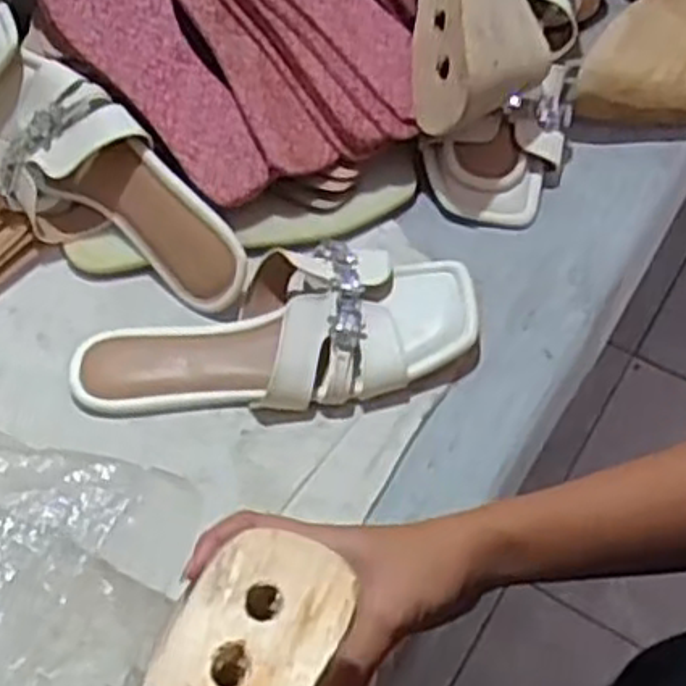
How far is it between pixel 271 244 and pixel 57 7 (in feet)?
0.67

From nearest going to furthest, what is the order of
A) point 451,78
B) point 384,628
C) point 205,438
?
point 384,628
point 205,438
point 451,78

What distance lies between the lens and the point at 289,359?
580mm

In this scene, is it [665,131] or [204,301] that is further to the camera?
[665,131]

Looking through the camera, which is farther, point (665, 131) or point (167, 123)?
point (665, 131)

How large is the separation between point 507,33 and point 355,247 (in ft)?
0.54

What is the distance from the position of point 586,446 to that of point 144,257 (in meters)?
1.01

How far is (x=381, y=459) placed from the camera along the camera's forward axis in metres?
0.57

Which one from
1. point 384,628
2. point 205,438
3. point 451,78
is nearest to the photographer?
point 384,628

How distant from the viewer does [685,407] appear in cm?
152.2

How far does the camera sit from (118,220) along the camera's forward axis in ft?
2.07

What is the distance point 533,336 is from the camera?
61.3 centimetres

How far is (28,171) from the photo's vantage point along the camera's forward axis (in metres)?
0.62

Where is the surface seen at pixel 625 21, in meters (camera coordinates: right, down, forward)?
(0.187, -0.216, 0.687)

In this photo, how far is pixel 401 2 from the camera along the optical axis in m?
0.69

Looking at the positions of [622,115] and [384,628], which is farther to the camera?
[622,115]

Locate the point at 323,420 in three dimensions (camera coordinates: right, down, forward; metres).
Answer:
(-0.012, 0.045, 0.580)

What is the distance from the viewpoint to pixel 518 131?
67.2 centimetres

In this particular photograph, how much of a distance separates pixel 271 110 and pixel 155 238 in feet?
0.37

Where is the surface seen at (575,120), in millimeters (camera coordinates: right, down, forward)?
(157, -153, 697)

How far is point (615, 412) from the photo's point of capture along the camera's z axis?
150.5 centimetres

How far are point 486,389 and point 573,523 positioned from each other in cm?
15.6

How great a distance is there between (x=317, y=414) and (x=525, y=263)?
17.3 cm
